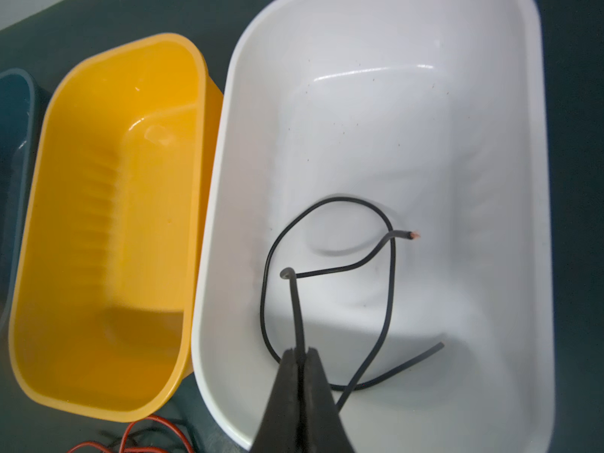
(1) How far apart, point to point, are the spot at (525,398) and the spot at (145,283)?
[1] 14.1 centimetres [2] 27.3 centimetres
Solution: 2
(2) depth from camera for the spot at (318,17)
[1] 17.5 centimetres [2] 29.5 centimetres
Solution: 1
(3) What's the depth of the white bin at (224,157) in this frame?
[1] 16.1 centimetres [2] 29.1 centimetres [3] 4.9 centimetres [4] 8.9 centimetres
Solution: 1
(4) farther from camera: the spot at (364,57) than the spot at (145,283)?
[1] No [2] Yes
Solution: 1
(5) Judge whether the spot at (585,24) lies more than 10 centimetres away from the camera.
[1] Yes [2] No
Solution: 1
